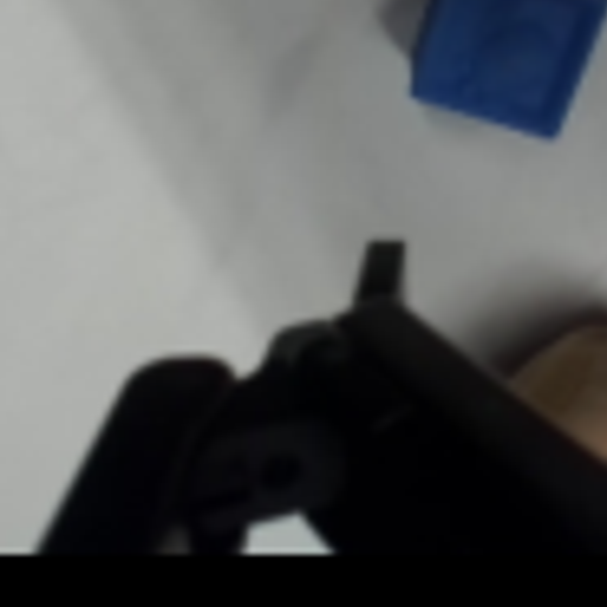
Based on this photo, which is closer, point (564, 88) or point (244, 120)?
point (564, 88)

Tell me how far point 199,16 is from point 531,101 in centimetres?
13.7

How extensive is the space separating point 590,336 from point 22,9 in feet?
0.866

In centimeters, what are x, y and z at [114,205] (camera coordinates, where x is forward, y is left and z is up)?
(35.4, 7.9, 4.3)

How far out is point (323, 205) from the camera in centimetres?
34.2

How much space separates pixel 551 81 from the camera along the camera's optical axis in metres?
0.257

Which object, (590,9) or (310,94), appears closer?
(590,9)

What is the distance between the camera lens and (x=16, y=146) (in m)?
0.346

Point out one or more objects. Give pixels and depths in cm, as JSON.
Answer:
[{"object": "blue cube", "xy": [512, 29], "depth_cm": 25.0}]

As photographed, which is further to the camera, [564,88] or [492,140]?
[492,140]

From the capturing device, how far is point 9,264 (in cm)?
37.3

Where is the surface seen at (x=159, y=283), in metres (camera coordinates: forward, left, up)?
(0.370, 0.061, 0.010)

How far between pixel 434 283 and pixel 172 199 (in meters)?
0.118

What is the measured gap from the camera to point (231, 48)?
0.314 m

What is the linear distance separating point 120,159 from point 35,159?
0.034m

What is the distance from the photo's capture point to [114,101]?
33.1cm

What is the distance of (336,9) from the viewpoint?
0.986 ft

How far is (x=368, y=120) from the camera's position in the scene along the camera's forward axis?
0.321 meters
